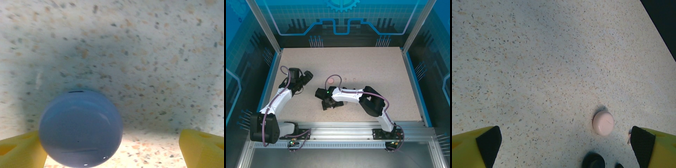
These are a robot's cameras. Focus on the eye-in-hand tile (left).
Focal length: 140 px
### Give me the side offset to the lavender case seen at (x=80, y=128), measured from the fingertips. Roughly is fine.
Looks like 2cm left.

